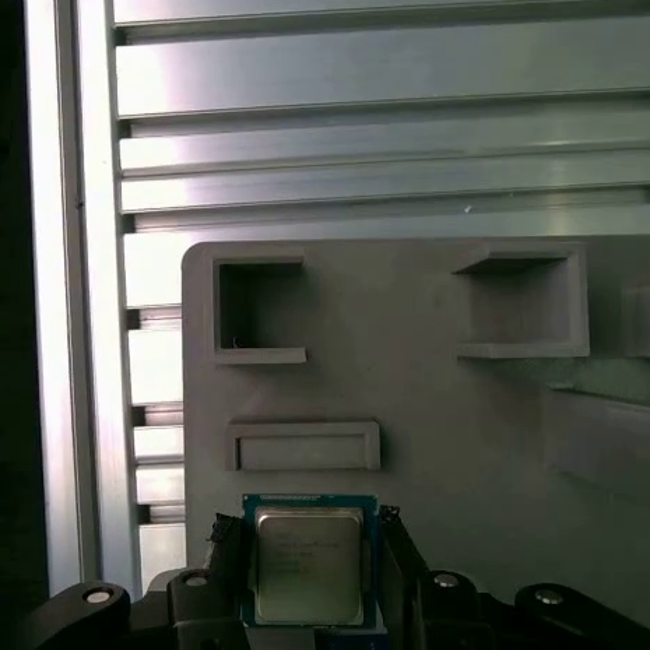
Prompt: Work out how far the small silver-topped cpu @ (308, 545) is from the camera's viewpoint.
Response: From the viewpoint of this photo, the small silver-topped cpu @ (308, 545) is 0.15 m away.

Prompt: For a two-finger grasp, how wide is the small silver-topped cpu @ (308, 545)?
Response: The span of the small silver-topped cpu @ (308, 545) from edge to edge is 0.03 m.

